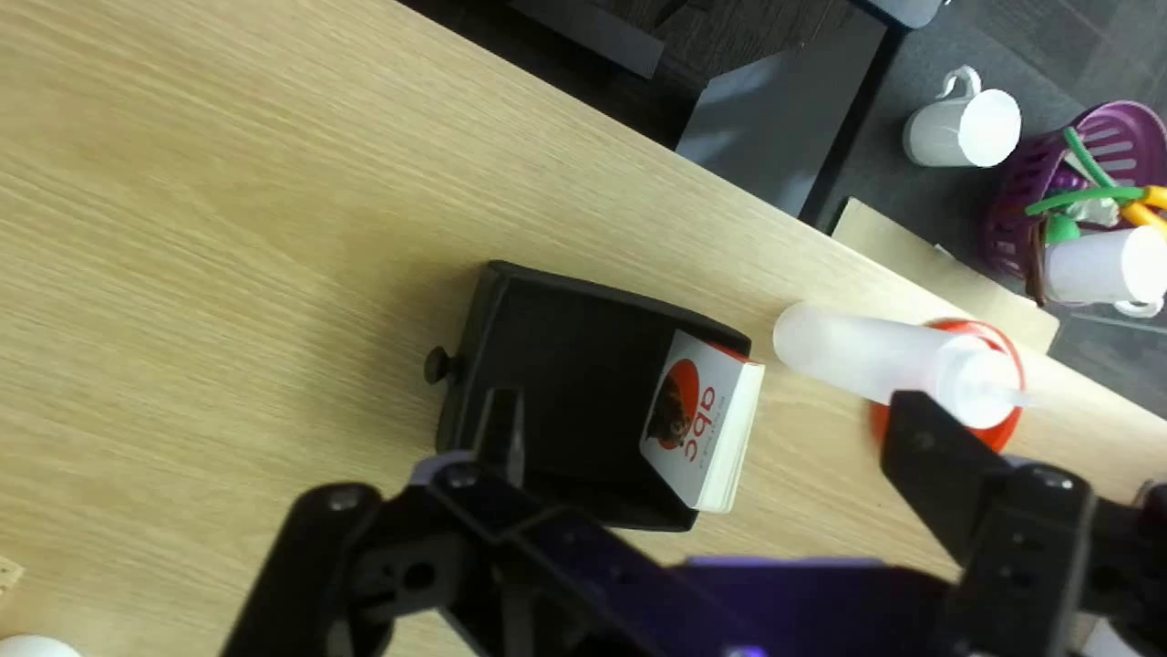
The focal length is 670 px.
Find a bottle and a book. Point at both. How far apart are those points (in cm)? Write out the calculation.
Bottle: pixel (877, 357), depth ≈ 39.8 cm
Book: pixel (695, 439), depth ≈ 40.5 cm
Offset in the image plane ≈ 11.8 cm
Depth offset = 40.5 − 39.8 = 0.7 cm
Total distance = √(offset in the image plane² + depth offset²) = √(11.8² + 0.7²) = 11.8 cm
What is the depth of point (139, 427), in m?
0.41
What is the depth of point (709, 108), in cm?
117.2
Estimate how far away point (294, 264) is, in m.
0.41
